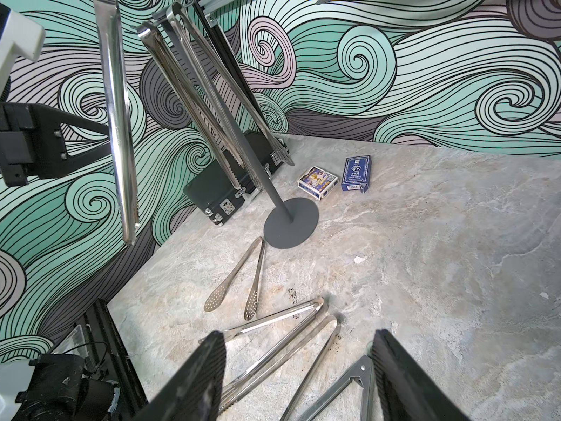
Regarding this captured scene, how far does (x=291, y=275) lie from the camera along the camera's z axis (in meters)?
0.485

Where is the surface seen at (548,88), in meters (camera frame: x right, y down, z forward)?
(0.435, -0.184, 0.354)

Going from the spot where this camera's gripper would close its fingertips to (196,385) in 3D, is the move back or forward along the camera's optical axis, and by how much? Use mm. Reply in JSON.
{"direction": "back", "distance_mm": 18}

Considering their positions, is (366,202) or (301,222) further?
(301,222)

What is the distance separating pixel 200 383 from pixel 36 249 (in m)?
0.770

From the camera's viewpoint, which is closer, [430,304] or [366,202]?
[430,304]

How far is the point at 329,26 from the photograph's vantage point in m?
0.524

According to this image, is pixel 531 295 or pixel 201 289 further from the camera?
pixel 201 289

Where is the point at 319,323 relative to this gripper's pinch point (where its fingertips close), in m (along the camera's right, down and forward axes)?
(0.061, 0.126, 0.297)

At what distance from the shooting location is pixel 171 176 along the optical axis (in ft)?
2.543

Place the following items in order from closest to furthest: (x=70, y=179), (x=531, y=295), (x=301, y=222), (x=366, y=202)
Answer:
(x=531, y=295), (x=366, y=202), (x=301, y=222), (x=70, y=179)

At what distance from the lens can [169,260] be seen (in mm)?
692

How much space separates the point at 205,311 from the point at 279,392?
9.19 inches

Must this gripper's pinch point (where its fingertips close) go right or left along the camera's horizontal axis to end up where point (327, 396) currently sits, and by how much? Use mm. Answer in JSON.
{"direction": "right", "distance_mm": 60}

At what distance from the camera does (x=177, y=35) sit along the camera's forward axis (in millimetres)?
283

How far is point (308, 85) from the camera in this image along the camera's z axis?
2.207ft

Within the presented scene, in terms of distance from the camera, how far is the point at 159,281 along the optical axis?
0.655 metres

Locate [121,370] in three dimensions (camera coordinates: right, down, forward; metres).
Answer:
(-0.332, 0.313, 0.519)

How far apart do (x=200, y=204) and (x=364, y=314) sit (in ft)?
1.631

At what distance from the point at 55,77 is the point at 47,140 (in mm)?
479

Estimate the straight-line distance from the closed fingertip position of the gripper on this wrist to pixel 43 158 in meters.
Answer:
0.292

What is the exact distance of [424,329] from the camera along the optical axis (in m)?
0.334

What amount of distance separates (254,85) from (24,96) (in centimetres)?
57.4

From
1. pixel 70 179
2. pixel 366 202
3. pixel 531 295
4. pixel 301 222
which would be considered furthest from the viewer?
pixel 70 179

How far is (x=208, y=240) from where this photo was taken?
2.200 feet

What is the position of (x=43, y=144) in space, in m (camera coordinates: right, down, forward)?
(-0.226, -0.059, 0.239)

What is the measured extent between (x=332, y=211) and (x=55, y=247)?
698mm
